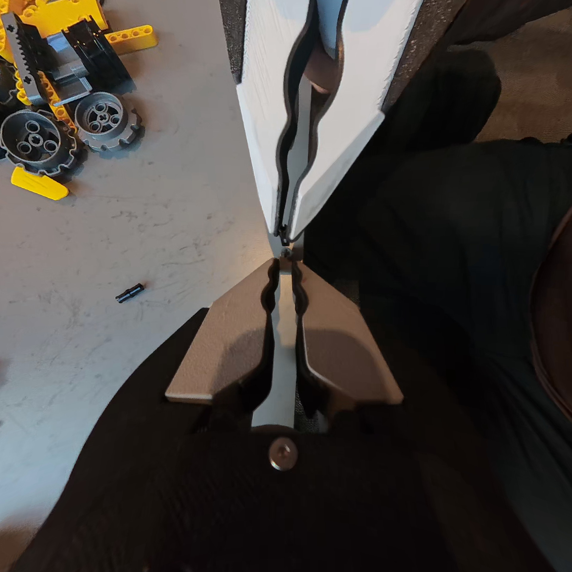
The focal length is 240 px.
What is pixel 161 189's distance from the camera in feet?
0.53

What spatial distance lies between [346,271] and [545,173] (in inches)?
9.45

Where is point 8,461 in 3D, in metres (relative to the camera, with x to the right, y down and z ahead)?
(-0.160, 0.101, 0.138)

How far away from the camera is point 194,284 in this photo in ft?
0.50

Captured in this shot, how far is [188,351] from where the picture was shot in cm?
7.7

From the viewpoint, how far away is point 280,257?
0.15m

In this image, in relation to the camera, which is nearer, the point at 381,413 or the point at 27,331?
the point at 381,413

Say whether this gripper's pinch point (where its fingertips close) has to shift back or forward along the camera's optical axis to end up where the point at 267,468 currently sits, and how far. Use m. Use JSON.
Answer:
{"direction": "back", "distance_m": 0.104}

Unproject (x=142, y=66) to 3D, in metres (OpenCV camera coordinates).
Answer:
(-0.104, -0.158, 0.173)

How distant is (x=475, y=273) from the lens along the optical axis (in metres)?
0.26

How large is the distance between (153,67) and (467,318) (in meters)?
0.37

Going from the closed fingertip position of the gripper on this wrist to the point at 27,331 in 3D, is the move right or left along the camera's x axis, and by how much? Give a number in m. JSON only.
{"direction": "left", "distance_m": 0.159}

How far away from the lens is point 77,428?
0.14 m

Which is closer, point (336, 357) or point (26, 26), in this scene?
point (336, 357)

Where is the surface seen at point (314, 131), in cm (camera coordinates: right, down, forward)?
(1.2, -6.4, 10.0)

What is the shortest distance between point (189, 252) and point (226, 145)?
0.08m

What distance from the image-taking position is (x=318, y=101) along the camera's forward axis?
174 millimetres

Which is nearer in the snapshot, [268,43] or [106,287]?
[268,43]

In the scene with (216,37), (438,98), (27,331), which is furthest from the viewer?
(438,98)

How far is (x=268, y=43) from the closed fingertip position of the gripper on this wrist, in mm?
99

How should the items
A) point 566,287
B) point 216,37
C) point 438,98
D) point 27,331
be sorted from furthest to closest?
point 438,98
point 566,287
point 216,37
point 27,331

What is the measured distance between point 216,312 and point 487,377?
33.0cm

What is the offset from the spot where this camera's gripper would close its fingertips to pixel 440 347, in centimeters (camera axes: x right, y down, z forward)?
(18.0, 8.6, 12.6)

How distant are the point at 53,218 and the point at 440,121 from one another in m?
0.66

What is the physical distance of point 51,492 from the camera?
13.6 centimetres

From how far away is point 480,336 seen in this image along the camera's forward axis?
27.5cm

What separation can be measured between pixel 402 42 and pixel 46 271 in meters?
0.22
